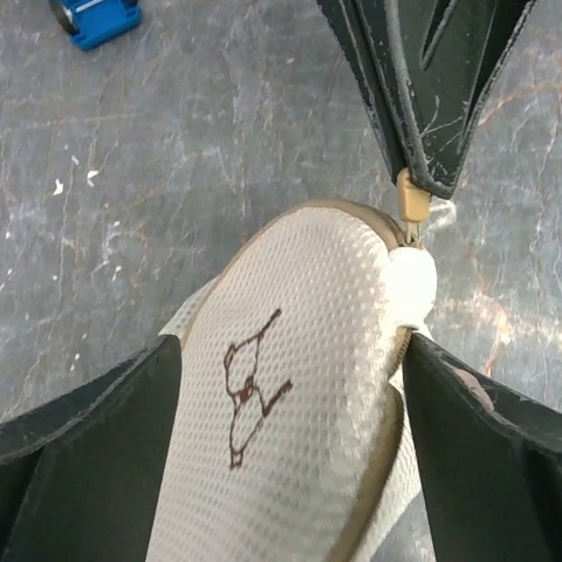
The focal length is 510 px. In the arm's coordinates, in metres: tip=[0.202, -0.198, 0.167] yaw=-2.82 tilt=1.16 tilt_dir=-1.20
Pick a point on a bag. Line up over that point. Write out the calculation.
Bag: pixel (296, 388)
Spot straight below the gripper: (291, 348)
Gap right in the picture ≈ 0.001 m
Gap up in the picture ≈ -0.012 m
Picture right, in the arm's axes = (cos(yaw), sin(yaw)) = (cos(-2.82), sin(-2.82)) = (-0.949, -0.316)
Picture up, in the arm's axes = (-sin(yaw), cos(yaw)) = (0.316, -0.949)
Move = gap right × picture right + gap up × picture up = 0.001 × (-0.949, -0.316) + (-0.012) × (0.316, -0.949) = (-0.005, 0.011) m
New position = tip + move = (0.202, -0.198) + (-0.005, 0.011) = (0.197, -0.187) m
Length of the move = √((-0.005)² + 0.011²) = 0.012 m
Lined up before the move (within 0.02 m)? 0.012 < 0.02, so yes
